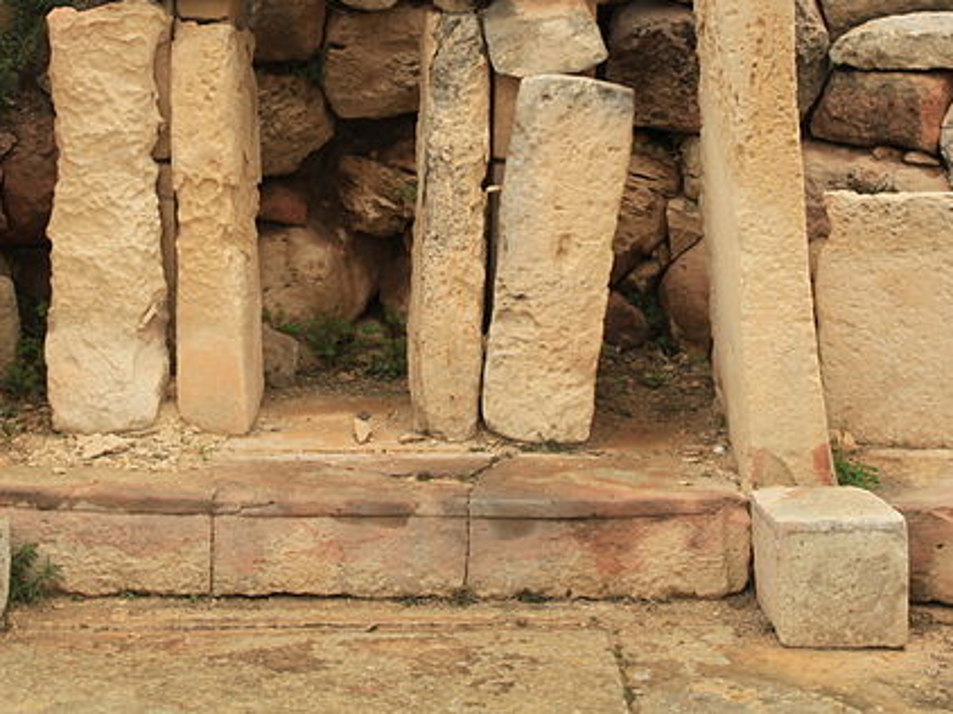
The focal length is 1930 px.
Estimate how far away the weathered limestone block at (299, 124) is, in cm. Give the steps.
Edge pixels: (291, 71), (291, 174)
Actual span ≈ 37.4 cm
Span in the image = 174 − 71 = 103 px
Distance from the camera = focal length × actual span ÷ span in the image = 1930 × 37.4 ÷ 103 = 700.8 cm
